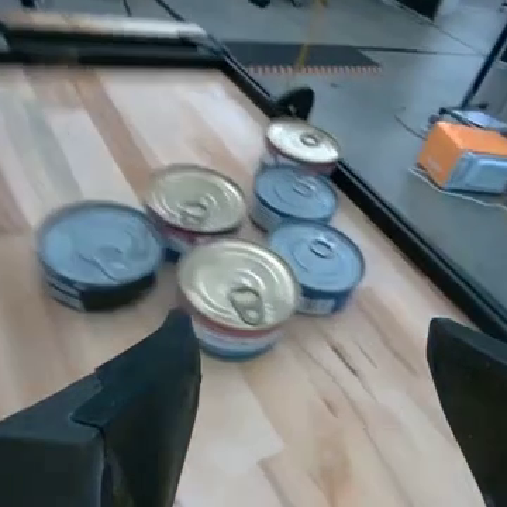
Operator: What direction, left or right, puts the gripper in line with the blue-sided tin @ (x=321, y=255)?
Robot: Right
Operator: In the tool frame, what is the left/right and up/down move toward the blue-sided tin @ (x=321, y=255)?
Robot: 2.6 cm right, 7.8 cm down
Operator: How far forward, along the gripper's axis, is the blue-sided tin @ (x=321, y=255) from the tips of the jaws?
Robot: Around 26.0 cm
